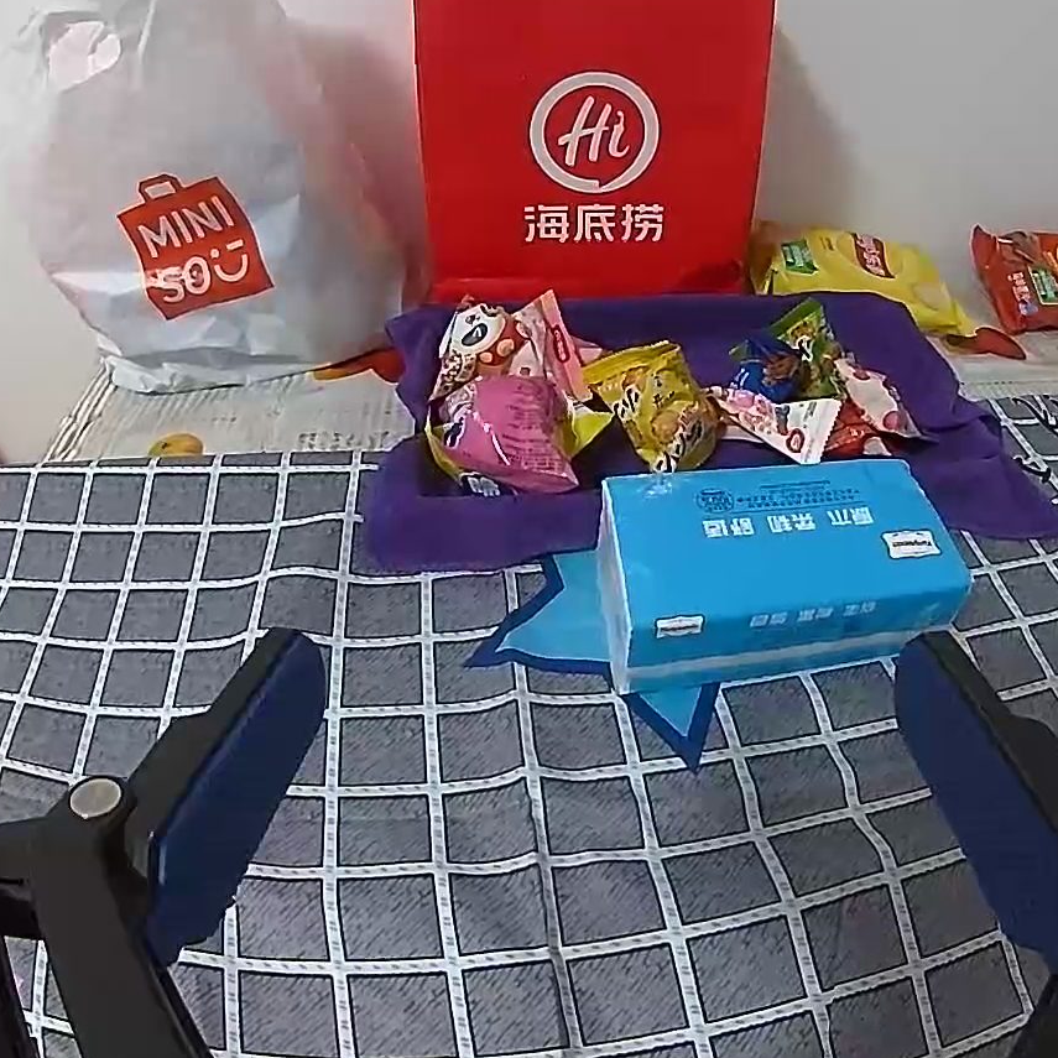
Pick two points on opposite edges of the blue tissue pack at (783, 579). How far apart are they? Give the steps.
Physical span ≈ 9.4 cm
Edge pixels: (771, 466), (794, 670)
Span in pixels = √((794 − 771)² + (670 − 466)²) = 205 px
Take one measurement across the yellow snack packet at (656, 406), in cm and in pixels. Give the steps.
Physical span ≈ 4.5 cm
Edge pixels: (624, 427), (697, 382)
Span in pixels = √((697 − 624)² + (427 − 382)²) = 86 px
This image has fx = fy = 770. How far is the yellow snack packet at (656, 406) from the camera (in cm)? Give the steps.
Depth = focal length × physical span / span in pixels = 770 × 4.5 / 86 = 40.3 cm
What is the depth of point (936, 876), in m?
0.238
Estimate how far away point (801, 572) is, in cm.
30.3
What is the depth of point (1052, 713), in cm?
30.3
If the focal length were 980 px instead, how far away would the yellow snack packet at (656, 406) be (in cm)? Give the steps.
Depth = focal length × physical span / span in pixels = 980 × 4.5 / 86 = 51.3 cm
